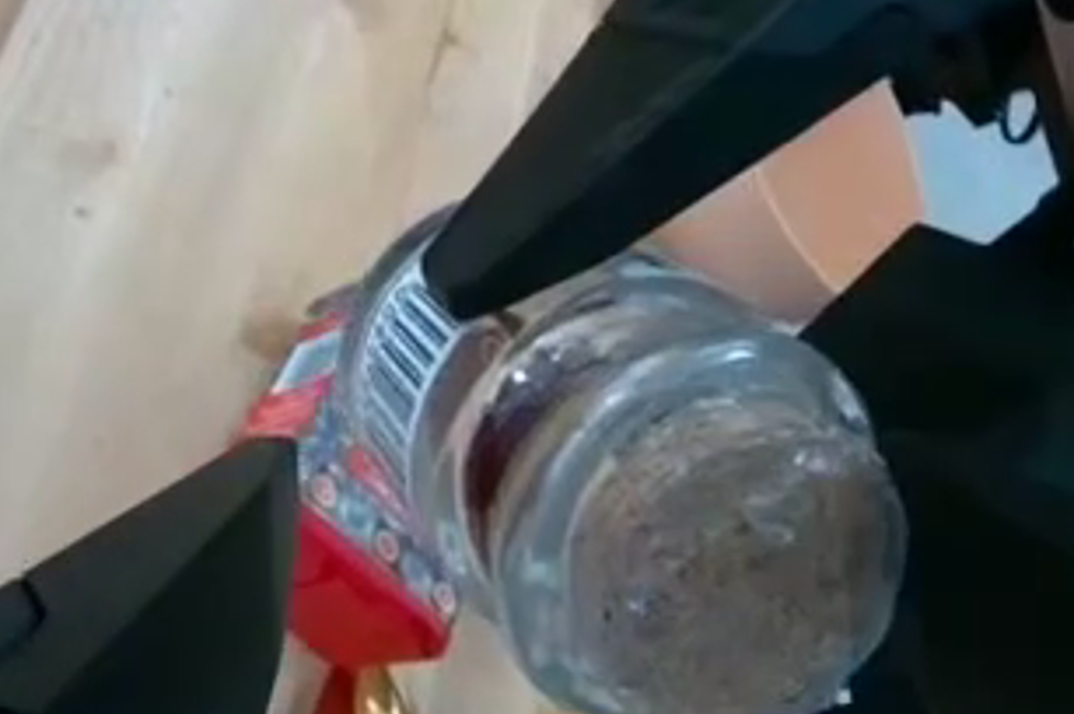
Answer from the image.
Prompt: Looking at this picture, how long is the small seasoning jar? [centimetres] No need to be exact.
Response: 6 cm.

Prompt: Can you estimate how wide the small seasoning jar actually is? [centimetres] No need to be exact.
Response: 4 cm.

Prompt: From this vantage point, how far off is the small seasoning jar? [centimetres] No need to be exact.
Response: 9 cm.

